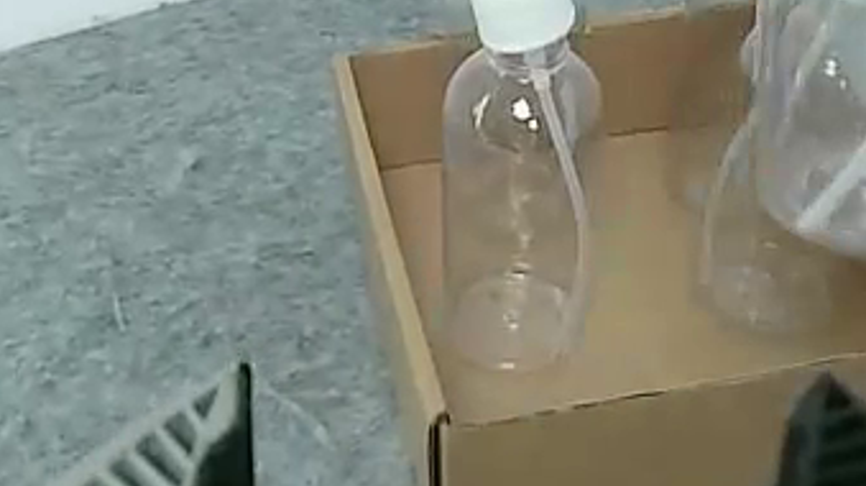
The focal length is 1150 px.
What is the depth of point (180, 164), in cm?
42.2
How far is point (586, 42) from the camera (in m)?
0.387
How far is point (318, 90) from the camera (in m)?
0.454
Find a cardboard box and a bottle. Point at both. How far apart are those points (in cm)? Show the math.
Cardboard box: pixel (668, 407), depth ≈ 26.6 cm
Bottle: pixel (519, 101), depth ≈ 28.0 cm
Gap in the image plane ≈ 7.9 cm
Depth gap = 28.0 - 26.6 = 1.4 cm
Straight-line distance = √(gap in the image plane² + depth gap²) = √(7.9² + 1.4²) = 8.0 cm
